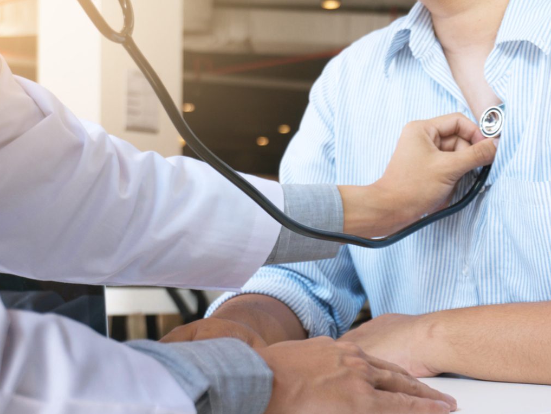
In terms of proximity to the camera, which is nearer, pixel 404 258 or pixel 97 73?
pixel 404 258

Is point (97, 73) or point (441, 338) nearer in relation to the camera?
point (441, 338)

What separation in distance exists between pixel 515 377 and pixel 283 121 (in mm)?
8426

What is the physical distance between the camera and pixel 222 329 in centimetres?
77

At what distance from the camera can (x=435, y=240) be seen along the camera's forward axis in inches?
40.9

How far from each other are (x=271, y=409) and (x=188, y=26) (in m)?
5.52

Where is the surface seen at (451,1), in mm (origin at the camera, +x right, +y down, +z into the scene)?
(283, -330, 1064)

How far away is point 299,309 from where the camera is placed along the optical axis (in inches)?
40.4

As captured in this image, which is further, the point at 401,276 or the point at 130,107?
the point at 130,107

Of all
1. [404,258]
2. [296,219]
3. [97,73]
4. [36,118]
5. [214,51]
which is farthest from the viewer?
[214,51]

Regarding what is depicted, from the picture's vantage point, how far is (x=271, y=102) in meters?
8.30

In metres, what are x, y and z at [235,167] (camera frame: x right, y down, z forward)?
(-0.65, -0.64, 10.71)

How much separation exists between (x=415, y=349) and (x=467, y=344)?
63 millimetres

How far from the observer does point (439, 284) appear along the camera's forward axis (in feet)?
3.37

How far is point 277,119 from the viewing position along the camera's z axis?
8941mm

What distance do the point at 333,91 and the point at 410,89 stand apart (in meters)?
0.15

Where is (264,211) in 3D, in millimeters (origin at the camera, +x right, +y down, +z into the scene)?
(-15, 7, 900)

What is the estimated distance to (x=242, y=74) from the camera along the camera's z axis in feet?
24.1

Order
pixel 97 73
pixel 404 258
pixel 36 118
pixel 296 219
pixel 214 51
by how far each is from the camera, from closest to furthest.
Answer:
1. pixel 36 118
2. pixel 296 219
3. pixel 404 258
4. pixel 97 73
5. pixel 214 51

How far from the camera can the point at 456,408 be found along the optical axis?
595mm

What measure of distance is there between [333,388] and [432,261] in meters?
0.54

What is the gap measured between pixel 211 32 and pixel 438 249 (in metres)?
5.29

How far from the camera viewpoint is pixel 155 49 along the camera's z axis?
9.68ft
